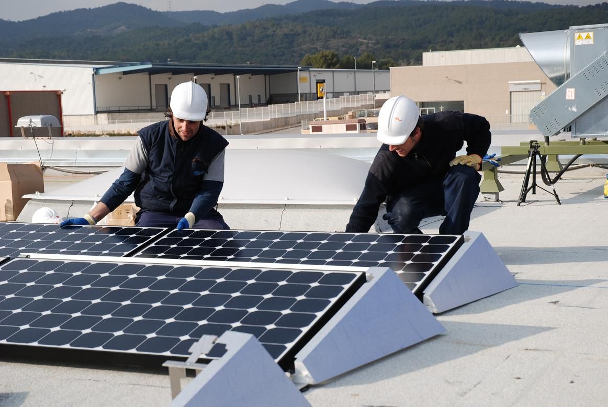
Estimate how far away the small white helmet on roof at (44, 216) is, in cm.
819.5
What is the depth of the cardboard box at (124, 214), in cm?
818.8
